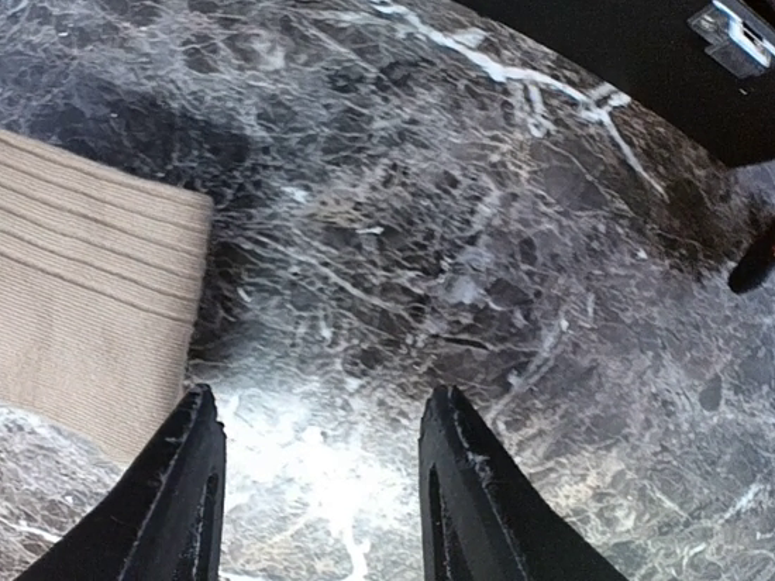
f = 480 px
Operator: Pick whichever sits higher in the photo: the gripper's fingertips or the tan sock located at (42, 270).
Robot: the tan sock located at (42, 270)
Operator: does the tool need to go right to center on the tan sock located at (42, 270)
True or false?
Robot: false
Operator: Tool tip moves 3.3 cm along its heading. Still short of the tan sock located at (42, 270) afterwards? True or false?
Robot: true
